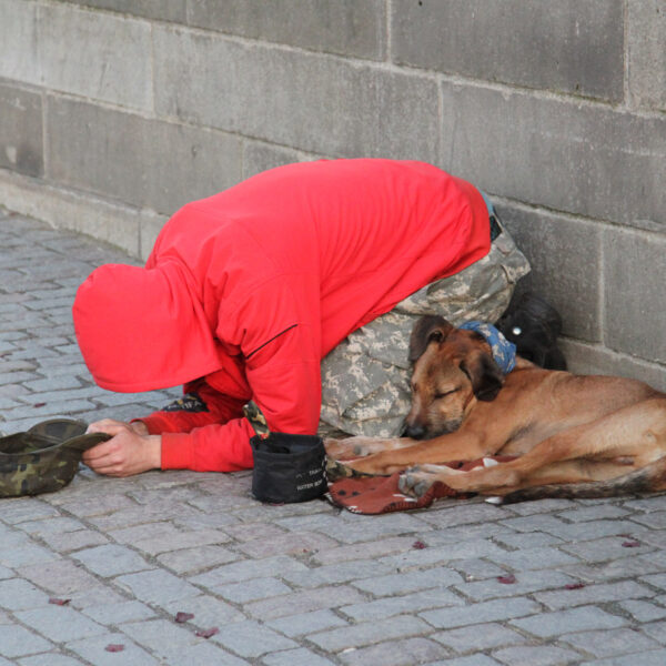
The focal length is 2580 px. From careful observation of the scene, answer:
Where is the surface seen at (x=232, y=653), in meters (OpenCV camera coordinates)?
(-0.30, 0.95, 7.66)

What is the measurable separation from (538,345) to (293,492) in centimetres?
253

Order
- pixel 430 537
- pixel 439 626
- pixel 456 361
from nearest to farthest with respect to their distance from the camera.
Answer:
pixel 439 626 → pixel 430 537 → pixel 456 361

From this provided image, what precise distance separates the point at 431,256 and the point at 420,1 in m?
2.46

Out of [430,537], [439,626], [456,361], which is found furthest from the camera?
[456,361]

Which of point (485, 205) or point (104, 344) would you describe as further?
point (485, 205)

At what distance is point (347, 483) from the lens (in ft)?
34.5

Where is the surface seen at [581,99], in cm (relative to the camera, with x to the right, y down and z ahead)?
(113, -107, 1177)

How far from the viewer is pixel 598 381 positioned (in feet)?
36.4

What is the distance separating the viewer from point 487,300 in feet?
38.3

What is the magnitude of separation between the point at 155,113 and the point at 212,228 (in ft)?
23.4

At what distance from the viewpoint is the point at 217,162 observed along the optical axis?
16.4 metres

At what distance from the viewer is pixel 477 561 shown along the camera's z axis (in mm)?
9008

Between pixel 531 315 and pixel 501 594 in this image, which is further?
pixel 531 315

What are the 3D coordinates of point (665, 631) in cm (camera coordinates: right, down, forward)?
(102, 92, 792)

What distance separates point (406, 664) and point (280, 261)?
267 centimetres

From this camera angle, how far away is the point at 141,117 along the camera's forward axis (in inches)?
684

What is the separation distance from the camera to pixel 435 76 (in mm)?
13164

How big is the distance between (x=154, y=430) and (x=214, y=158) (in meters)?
5.46

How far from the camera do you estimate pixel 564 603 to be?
327 inches

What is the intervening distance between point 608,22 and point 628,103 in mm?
367

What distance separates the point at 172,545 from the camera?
9297 millimetres

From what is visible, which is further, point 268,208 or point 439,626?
point 268,208
